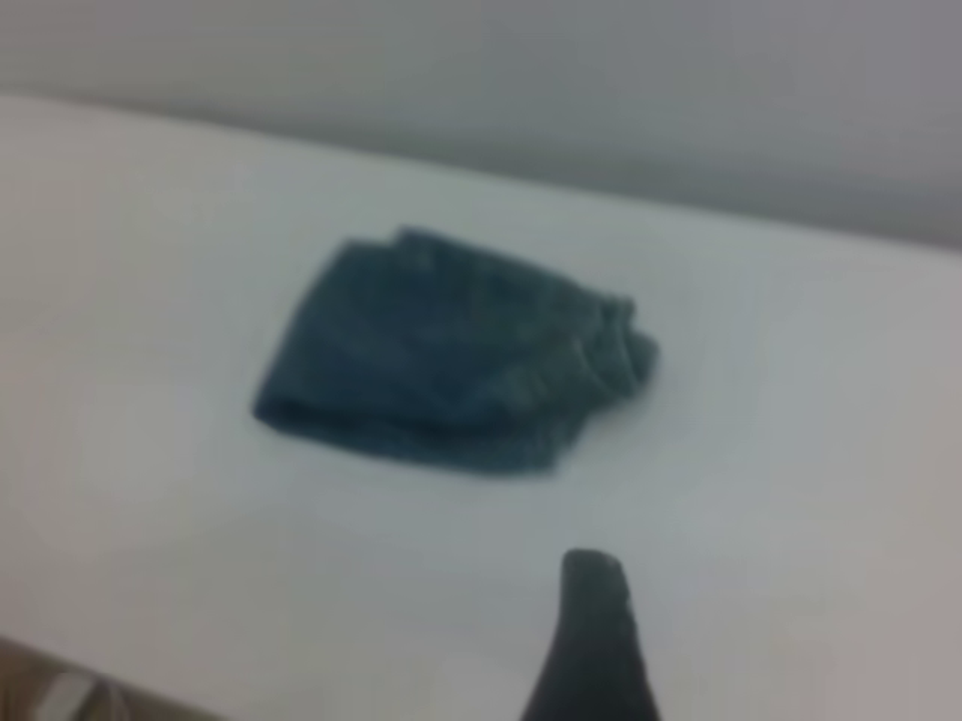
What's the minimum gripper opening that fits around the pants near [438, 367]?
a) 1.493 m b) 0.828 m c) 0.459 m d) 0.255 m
d) 0.255 m

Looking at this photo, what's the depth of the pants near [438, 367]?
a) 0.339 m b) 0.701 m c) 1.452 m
b) 0.701 m

